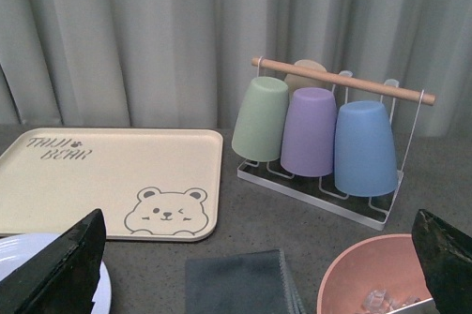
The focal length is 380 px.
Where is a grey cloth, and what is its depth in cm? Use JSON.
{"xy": [244, 308], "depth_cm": 38.9}
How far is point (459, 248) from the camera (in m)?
0.082
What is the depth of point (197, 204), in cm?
54.4
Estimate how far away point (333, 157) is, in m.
0.498
